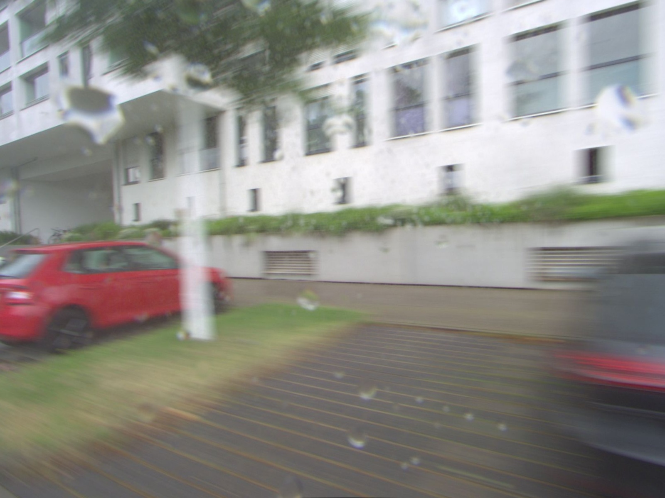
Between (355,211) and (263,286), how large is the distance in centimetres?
329

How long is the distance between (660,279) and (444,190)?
1113 centimetres

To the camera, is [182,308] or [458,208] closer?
[182,308]

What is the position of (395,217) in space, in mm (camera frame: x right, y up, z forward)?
(1573, 761, 10086)

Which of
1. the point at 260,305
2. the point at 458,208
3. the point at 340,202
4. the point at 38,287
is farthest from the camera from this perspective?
the point at 340,202

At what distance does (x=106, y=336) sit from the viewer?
21.5ft

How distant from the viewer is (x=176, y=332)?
224 inches

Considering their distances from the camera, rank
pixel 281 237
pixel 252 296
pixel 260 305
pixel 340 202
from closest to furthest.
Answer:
pixel 260 305, pixel 252 296, pixel 281 237, pixel 340 202

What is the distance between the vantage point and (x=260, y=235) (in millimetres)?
12644

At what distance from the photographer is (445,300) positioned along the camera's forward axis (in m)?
7.89

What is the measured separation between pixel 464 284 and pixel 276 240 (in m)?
5.70

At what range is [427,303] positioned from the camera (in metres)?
7.61

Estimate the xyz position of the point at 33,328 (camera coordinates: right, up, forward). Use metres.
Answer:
(-3.83, -0.98, 5.36)

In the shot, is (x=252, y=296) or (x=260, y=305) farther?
(x=252, y=296)

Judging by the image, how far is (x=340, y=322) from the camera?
630 centimetres

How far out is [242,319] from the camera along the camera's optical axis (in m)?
6.51

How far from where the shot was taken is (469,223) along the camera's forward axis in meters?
9.17

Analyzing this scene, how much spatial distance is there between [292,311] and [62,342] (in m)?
3.27

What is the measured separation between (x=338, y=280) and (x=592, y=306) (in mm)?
8831

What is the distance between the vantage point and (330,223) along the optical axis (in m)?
11.2

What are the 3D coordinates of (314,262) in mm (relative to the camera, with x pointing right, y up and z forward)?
(-496, -368, 11801)

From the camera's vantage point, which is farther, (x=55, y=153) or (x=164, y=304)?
(x=55, y=153)

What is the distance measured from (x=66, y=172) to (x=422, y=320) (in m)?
27.4
